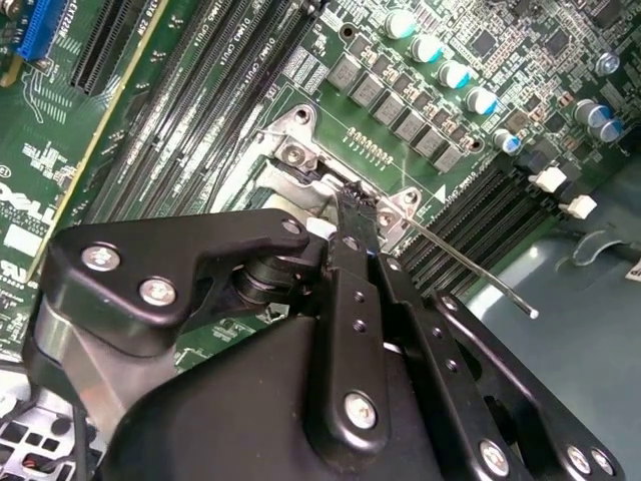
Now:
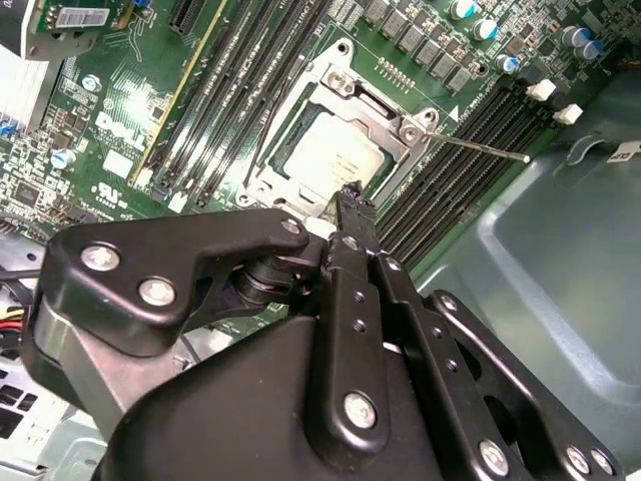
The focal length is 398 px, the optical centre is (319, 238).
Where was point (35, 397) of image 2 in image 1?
out of view
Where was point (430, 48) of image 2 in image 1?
[412, 122]
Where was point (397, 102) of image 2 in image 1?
[370, 180]
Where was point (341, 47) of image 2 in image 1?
[300, 114]
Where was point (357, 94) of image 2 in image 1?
[320, 171]
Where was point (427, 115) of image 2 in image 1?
[407, 195]
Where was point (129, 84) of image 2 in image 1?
[29, 149]
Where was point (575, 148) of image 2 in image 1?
[584, 244]
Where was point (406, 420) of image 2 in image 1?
on the gripper
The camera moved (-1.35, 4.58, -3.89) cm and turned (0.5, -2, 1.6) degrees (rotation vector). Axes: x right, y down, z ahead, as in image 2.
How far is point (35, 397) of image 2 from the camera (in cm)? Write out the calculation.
Same point in image 1: out of view, so can't triangulate
Depth ≈ 23.2 cm
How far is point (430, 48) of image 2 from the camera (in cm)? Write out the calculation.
Same point in image 1: (412, 122)
Lens distortion: small
Without the rotation = (412, 122) rotated by (-0.5, 2, -1.6) degrees = (423, 122)
Shift in y = 122 − 48 = 74 px
Pixels from centre = 122 − 238 = -116 px
Depth = (focal length × move down − pixels from centre × move ahead) ÷ shift = (398 × 4.58 − (-116) × (-3.89)) ÷ 74 = (1822.84 − 451.24) ÷ 74 = 1371.6 ÷ 74 = 18.5 cm
